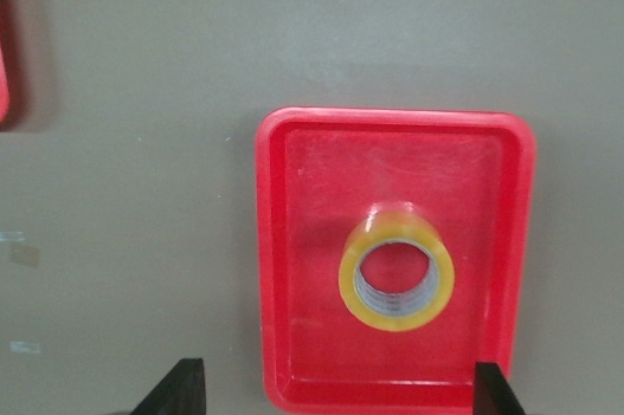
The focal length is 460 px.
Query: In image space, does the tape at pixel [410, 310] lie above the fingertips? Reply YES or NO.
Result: YES
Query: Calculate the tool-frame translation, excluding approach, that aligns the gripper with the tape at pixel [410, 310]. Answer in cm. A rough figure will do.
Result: Right 5 cm, down 8 cm
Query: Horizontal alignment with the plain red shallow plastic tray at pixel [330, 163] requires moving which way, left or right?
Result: Left
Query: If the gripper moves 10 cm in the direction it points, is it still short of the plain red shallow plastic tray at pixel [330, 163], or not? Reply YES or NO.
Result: YES
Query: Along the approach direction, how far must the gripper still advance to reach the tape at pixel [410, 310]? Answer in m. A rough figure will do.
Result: 0.29 m
